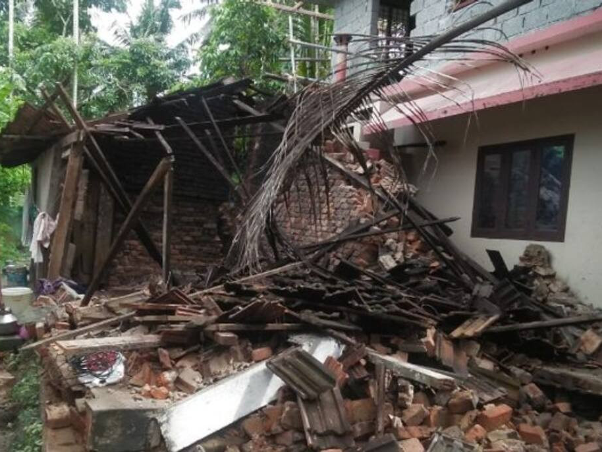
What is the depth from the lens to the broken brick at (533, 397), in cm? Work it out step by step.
Opposite edges: (521, 386), (547, 406)
Actual size across the view ≈ 23.8 cm
Apparent size = √((547 − 521)² + (406 − 386)²) = 33 px
Focal length ≈ 490 px
Distance from the camera = focal length × actual size / apparent size = 490 × 23.8 / 33 = 353.4 cm
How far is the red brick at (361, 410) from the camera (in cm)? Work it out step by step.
Opposite edges: (346, 410), (375, 410)
Actual size across the view ≈ 18.3 cm
Apparent size = 375 − 346 = 29 px
Distance from the camera = focal length × actual size / apparent size = 490 × 18.3 / 29 = 309.2 cm
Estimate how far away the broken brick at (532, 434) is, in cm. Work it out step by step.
Opposite edges: (517, 431), (546, 436)
Actual size across the view ≈ 19.0 cm
Apparent size = √((546 − 517)² + (436 − 431)²) = 29 px
Distance from the camera = focal length × actual size / apparent size = 490 × 19.0 / 29 = 321.0 cm
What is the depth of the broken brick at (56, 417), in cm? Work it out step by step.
Opposite edges: (44, 416), (71, 415)
Actual size across the view ≈ 18.2 cm
Apparent size = √((71 − 44)² + (416 − 415)²) = 27 px
Distance from the camera = focal length × actual size / apparent size = 490 × 18.2 / 27 = 330.3 cm
